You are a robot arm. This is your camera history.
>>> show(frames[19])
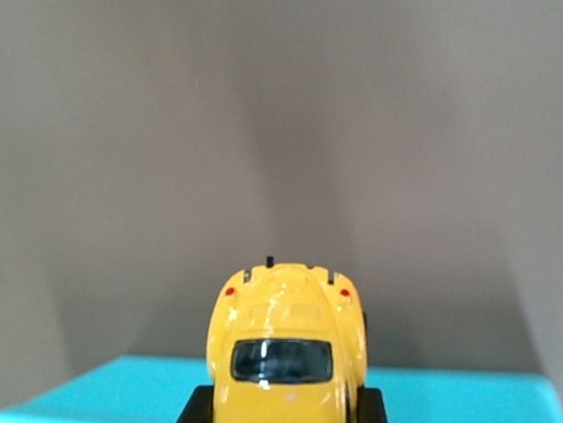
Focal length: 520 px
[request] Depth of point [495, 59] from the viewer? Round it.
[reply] 26 cm
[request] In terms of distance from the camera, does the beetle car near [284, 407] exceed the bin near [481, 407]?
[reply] no
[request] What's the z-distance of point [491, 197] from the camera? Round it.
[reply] 27 cm
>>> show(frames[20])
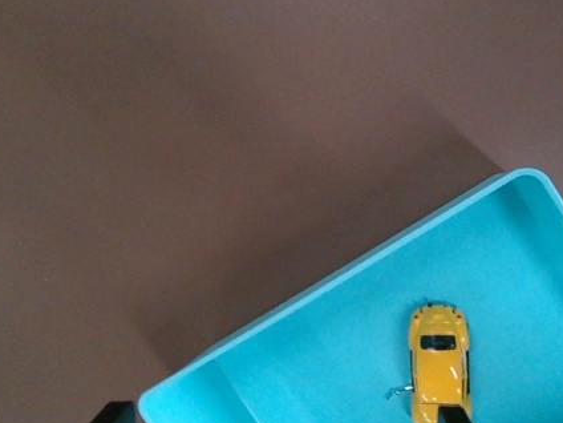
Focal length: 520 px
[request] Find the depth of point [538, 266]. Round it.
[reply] 37 cm
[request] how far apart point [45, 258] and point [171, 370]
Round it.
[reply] 16 cm
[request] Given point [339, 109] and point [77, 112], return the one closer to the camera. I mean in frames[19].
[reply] point [339, 109]
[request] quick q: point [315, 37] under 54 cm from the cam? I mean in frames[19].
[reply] yes
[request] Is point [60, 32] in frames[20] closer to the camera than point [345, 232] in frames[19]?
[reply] no
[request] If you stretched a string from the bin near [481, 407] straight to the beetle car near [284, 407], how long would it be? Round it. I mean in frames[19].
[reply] 16 cm
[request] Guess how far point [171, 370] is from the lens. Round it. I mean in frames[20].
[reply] 49 cm
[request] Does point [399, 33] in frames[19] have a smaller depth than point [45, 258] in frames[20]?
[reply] yes
